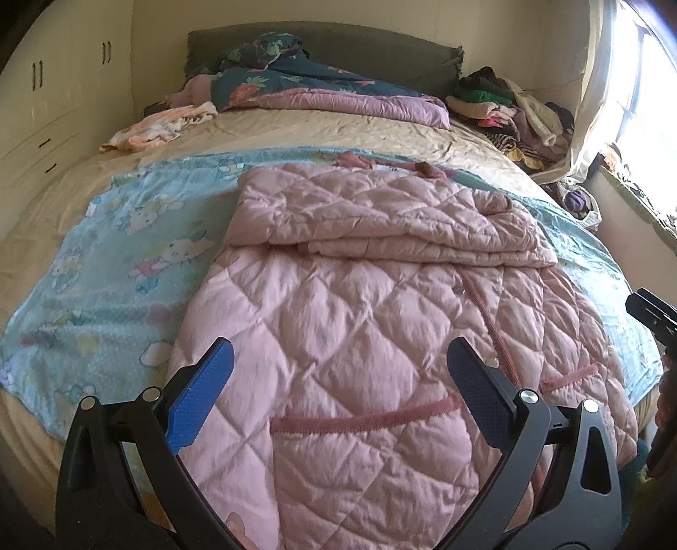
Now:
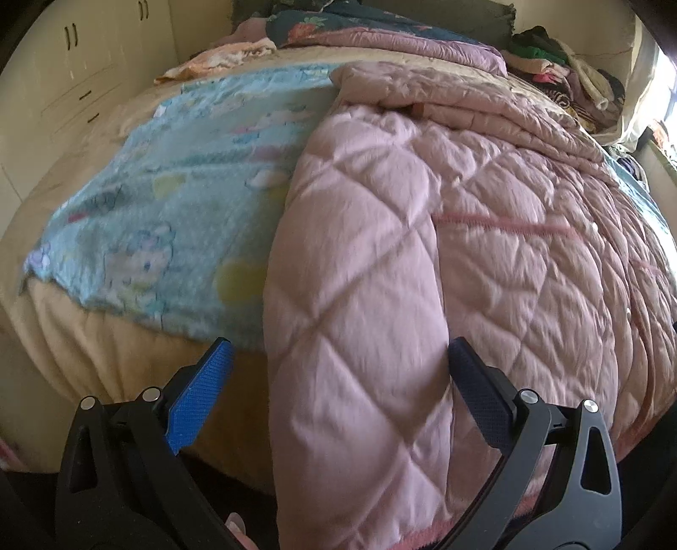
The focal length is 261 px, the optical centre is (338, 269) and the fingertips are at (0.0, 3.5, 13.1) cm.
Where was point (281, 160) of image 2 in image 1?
[169, 325]
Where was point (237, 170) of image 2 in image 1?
[134, 340]
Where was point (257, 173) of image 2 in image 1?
[149, 346]
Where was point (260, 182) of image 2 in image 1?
[150, 359]
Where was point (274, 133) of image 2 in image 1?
[170, 279]
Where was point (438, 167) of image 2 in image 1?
[294, 353]
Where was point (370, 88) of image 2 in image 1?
[251, 231]
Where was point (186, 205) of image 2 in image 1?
[102, 370]
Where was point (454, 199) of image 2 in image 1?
[296, 400]
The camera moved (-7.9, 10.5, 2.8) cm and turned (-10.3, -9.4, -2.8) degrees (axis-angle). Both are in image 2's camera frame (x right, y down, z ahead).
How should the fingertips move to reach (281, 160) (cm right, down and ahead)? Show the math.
In image 1: (169, 325)
Lens distortion: too large to triangulate
Depth by eye ≈ 20.9 cm
Right of the camera ≈ -4.9 cm
Down from the camera ≈ -9.4 cm
From the fingertips = (right, down, depth) - fingertips = (-4.9, -9.4, 20.9) - (0.0, 3.5, 13.1) = (-4.9, -12.9, 7.8) cm
Between the fingers? no
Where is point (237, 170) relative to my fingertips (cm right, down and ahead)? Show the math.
In image 1: (134, 340)
Lens distortion: too large to triangulate
Depth by eye ≈ 19.9 cm
Right of the camera ≈ -8.6 cm
Down from the camera ≈ -8.4 cm
From the fingertips = (right, down, depth) - fingertips = (-8.6, -8.4, 19.9) - (0.0, 3.5, 13.1) = (-8.6, -11.9, 6.8) cm
Between the fingers? no
